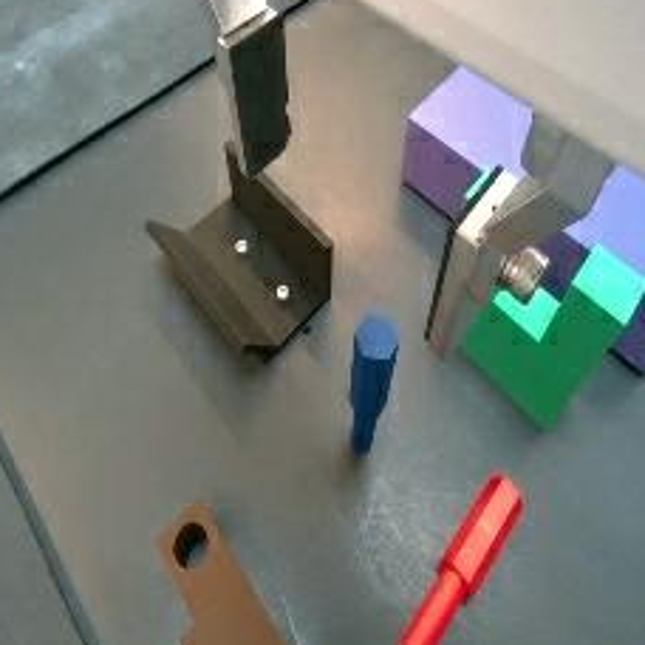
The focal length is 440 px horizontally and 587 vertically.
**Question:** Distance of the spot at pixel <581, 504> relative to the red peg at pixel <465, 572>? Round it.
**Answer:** 10 centimeters.

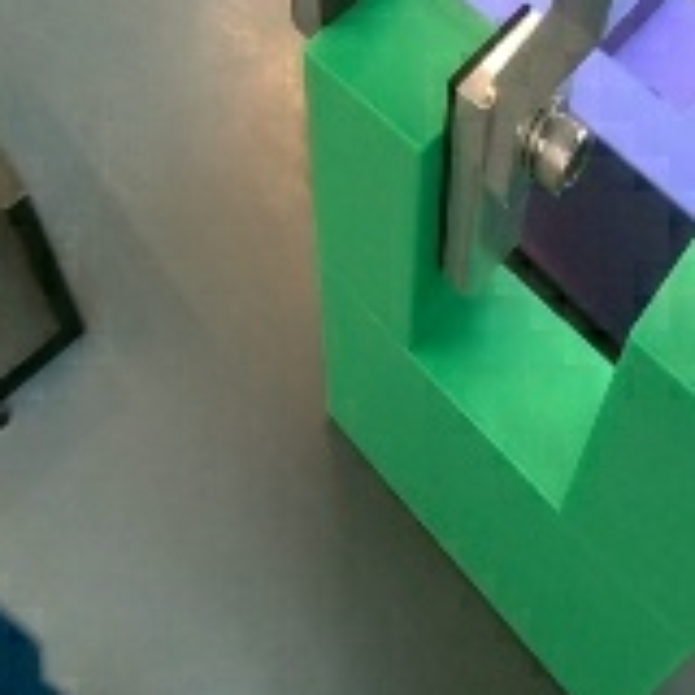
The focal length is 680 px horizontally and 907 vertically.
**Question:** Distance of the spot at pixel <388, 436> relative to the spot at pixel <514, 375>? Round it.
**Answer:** 4 centimeters.

